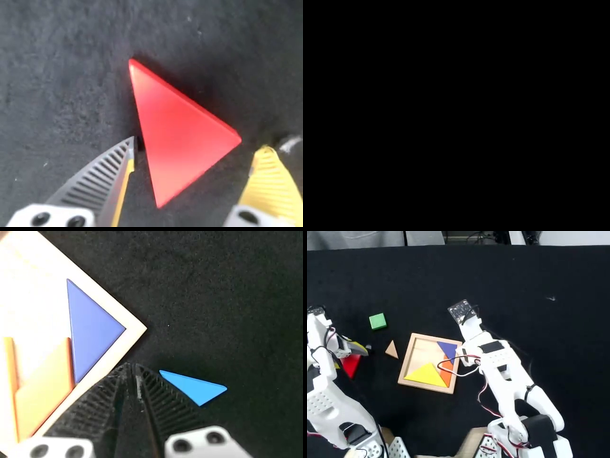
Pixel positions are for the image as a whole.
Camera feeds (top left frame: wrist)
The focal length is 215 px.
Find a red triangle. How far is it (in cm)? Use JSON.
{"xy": [176, 128], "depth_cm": 10.2}
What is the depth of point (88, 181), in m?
0.090
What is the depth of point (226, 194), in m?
0.132
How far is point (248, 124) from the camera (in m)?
0.104
